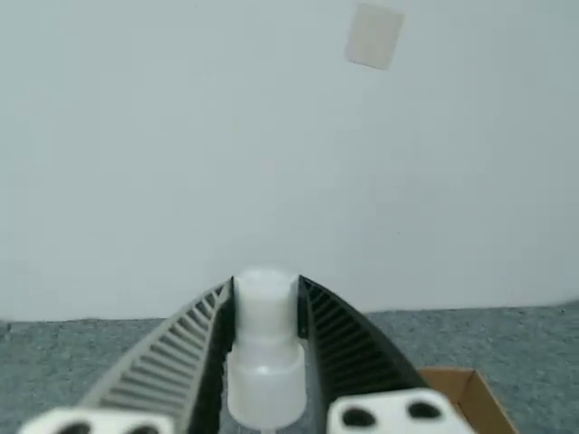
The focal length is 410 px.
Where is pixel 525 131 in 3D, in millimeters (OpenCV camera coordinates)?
(320, -122, 556)

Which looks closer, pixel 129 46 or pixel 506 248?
pixel 129 46

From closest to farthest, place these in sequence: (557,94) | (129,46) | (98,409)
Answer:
(98,409)
(129,46)
(557,94)

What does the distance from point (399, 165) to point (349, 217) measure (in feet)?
0.315

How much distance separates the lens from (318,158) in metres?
0.518

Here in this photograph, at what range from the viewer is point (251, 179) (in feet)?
1.689

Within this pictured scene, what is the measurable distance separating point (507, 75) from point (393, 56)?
15.9cm

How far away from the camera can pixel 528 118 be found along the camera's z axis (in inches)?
21.56

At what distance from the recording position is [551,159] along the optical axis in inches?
23.00

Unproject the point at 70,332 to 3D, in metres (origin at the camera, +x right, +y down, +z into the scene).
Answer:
(-0.260, 0.131, 0.486)

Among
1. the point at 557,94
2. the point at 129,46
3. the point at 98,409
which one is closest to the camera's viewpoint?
the point at 98,409

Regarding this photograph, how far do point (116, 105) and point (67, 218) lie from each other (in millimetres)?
152

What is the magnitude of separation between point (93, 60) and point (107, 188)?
14.2 centimetres

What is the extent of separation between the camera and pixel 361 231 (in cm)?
58.4

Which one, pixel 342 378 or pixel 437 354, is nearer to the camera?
pixel 342 378

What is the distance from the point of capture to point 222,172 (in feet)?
1.647

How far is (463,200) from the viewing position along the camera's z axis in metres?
0.591

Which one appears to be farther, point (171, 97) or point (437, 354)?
point (437, 354)

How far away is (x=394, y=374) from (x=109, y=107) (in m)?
0.442

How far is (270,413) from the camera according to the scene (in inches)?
5.27

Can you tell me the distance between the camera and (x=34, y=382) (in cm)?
41.5

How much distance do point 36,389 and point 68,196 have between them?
0.208 m

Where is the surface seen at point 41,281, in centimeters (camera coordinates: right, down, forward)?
(-31.2, 7.6, 51.5)
